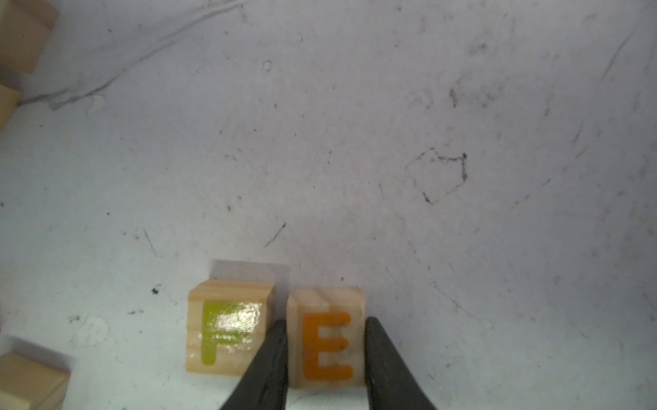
Estimate the camera's range to the block seen at (325, 312). Reply in plain English.
=> About 84 mm from the camera.
Does the block seen at (325, 312) measure wider than 60 mm across? True or false?
=> false
